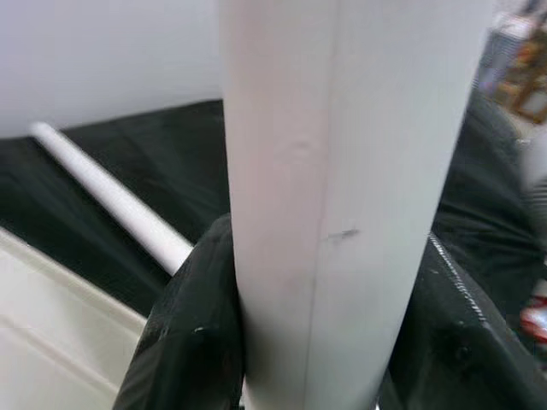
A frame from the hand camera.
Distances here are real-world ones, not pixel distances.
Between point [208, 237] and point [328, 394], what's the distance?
Around 3.8 cm.

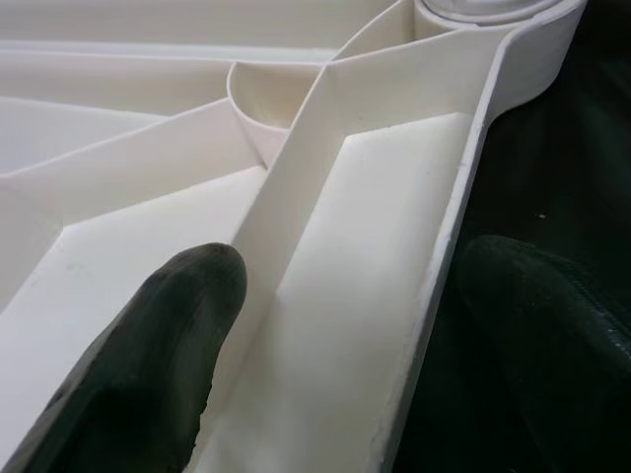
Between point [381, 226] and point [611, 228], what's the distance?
Around 7.0 cm.

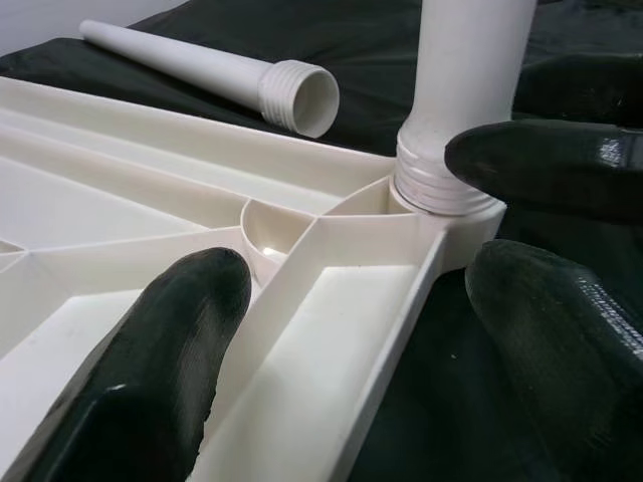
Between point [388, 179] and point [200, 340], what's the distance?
Around 13.4 cm.

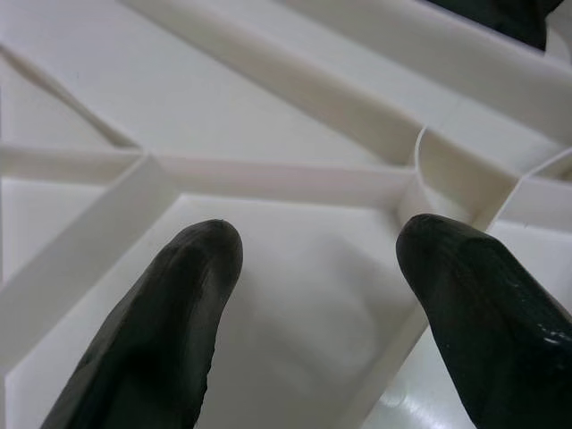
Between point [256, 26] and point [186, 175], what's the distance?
Around 11.0 cm.

